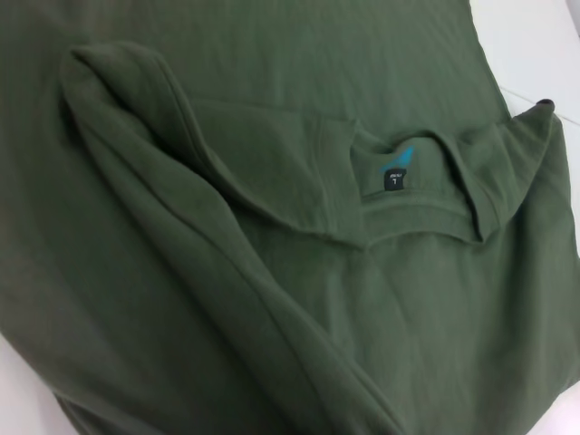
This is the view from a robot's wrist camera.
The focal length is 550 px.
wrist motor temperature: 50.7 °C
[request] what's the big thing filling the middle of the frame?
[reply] It's a crumpled dark green shirt.
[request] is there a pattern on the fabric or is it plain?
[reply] plain, solid color
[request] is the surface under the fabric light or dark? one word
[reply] Light
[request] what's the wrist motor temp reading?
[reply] The wrist motor temperature is 50.7 °C.
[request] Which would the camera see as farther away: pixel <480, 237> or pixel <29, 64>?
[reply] pixel <480, 237>
